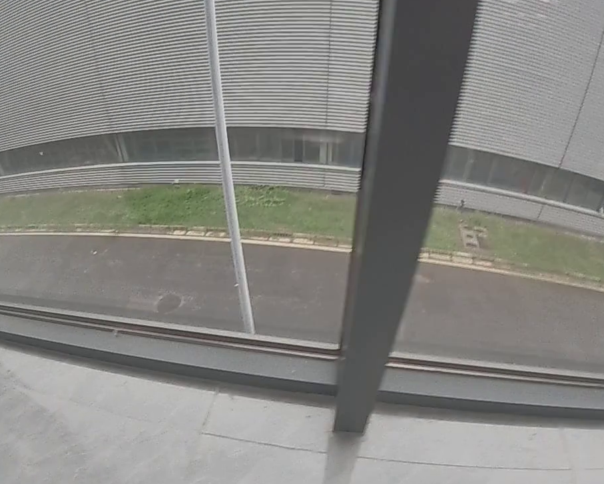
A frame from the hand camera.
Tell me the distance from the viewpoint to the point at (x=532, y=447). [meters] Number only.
0.544
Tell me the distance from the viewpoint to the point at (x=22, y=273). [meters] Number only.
0.756
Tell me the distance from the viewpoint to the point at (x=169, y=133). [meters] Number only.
0.513
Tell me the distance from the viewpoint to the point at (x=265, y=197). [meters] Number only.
0.554
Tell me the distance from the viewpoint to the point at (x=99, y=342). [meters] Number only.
0.741
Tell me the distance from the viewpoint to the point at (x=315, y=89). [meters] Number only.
0.452
